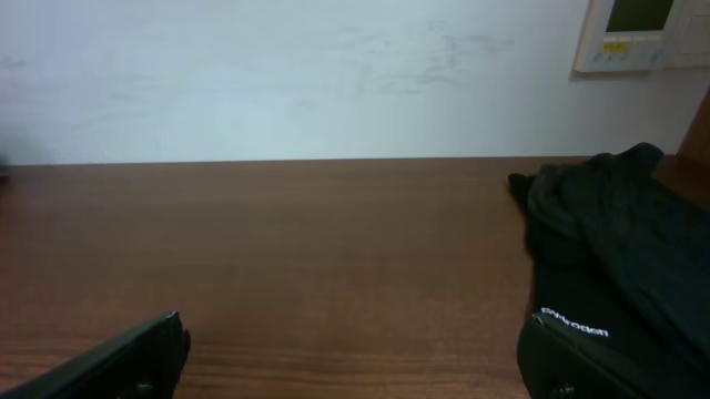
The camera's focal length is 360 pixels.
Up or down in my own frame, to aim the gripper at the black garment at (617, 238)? down
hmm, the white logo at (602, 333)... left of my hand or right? right
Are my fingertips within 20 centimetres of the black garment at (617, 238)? Nope
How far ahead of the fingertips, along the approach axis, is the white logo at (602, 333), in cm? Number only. 15.0
